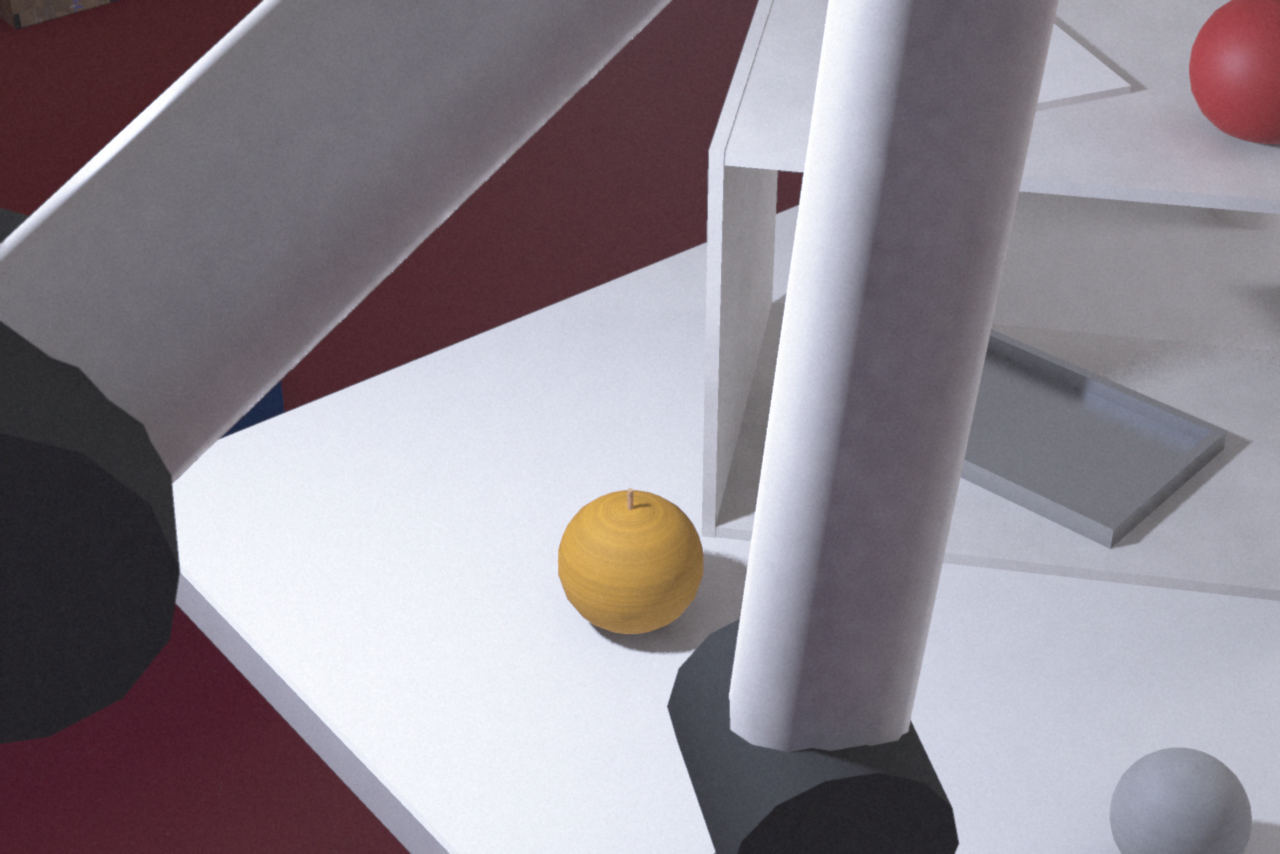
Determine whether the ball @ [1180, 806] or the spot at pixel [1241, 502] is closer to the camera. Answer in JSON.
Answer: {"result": "ball @ [1180, 806]"}
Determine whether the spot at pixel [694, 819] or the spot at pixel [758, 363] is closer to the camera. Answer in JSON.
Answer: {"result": "spot at pixel [694, 819]"}
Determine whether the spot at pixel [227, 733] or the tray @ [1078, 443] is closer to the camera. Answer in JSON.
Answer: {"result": "tray @ [1078, 443]"}
